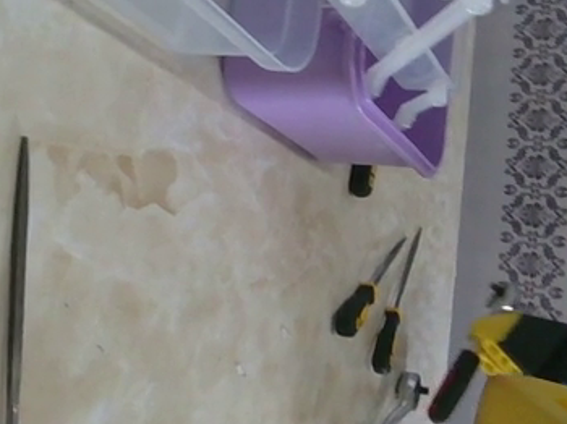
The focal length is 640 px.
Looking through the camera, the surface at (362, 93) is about 27.0 centimeters away.
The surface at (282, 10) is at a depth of 25.7 centimeters.
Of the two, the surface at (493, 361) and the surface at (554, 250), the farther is the surface at (554, 250).
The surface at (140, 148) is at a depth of 25.3 centimeters.
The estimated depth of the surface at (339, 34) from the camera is 26.1 centimeters.
